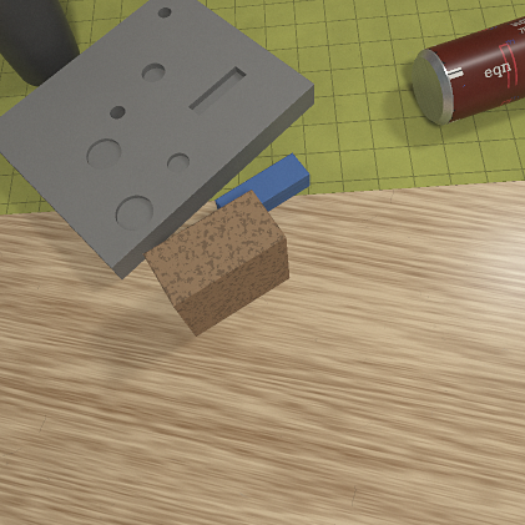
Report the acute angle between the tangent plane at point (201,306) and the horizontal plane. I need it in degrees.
90 deg
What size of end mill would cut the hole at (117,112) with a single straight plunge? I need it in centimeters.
1.1 centimetres
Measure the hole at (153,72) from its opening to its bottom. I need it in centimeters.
0.6 centimetres
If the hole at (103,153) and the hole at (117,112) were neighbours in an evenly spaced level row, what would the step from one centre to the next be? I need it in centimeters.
3.5 centimetres
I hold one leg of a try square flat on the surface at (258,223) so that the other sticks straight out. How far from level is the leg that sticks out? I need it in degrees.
90 deg
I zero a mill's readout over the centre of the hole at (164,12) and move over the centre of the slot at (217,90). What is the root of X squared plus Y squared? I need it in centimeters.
8.9 centimetres
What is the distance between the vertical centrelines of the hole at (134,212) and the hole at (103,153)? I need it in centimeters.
5.3 centimetres
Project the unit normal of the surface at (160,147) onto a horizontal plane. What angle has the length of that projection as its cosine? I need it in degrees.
90 deg
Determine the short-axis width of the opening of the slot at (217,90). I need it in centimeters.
1.2 centimetres
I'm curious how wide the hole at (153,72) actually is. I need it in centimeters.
1.8 centimetres
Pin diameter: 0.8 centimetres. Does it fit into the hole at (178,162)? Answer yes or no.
yes
